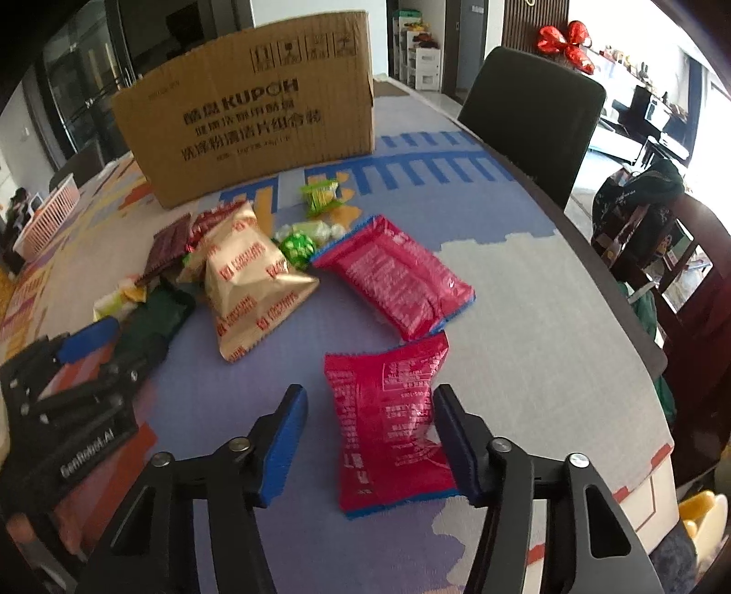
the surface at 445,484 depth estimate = 9.2 centimeters.
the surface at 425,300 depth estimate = 14.2 centimeters.
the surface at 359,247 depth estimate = 15.5 centimeters.
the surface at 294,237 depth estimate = 15.8 centimeters.
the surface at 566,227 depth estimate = 18.9 centimeters.
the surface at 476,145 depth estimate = 26.3 centimeters.
